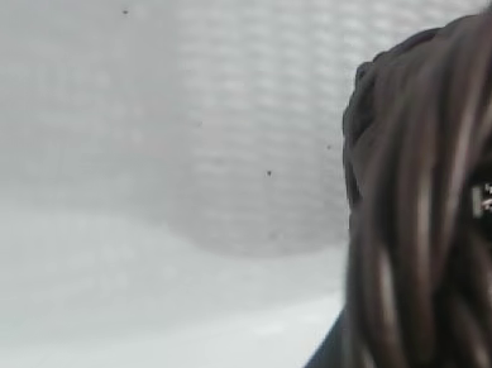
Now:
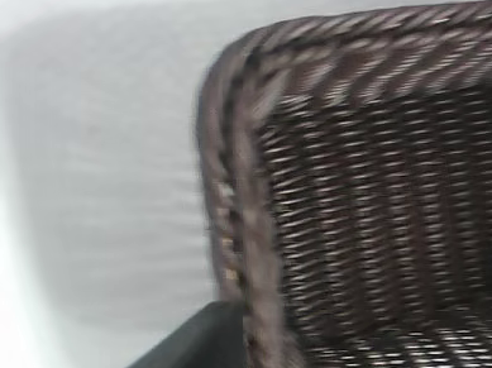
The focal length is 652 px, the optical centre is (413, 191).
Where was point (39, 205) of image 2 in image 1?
[45, 100]
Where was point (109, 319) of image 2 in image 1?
[130, 260]
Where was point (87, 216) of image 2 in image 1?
[112, 124]
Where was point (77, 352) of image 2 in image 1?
[85, 296]
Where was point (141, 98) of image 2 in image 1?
out of view
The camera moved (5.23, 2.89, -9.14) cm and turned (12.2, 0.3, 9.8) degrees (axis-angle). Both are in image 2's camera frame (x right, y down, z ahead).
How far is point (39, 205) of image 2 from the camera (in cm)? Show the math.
Match in image 1: (45, 100)
Lens distortion: small
Corrected for the turn = (45, 100) rotated by (-12.2, -0.3, -9.8) degrees = (41, 303)
Disparity in y = 303 − 205 = 98 px
Pixels from centre = 303 − 191 = 112 px
Depth = (focal length × move down − pixels from centre × move ahead) / disparity = (652 × 2.89 − 112 × (-9.14)) / 98 = (1884.28 − (-1023.68)) / 98 = 2907.96 / 98 = 29.7 cm
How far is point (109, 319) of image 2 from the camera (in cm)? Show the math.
Match in image 1: (130, 260)
Lens distortion: small
Corrected for the turn = (130, 260) rotated by (-12.2, -0.3, -9.8) degrees = (139, 457)
Disparity in y = 457 − 319 = 138 px
Pixels from centre = 457 − 191 = 266 px
Depth = (focal length × move down − pixels from centre × move ahead) / disparity = (652 × 2.89 − 266 × (-9.14)) / 138 = (1884.28 − (-2431.24)) / 138 = 4315.52 / 138 = 31.3 cm
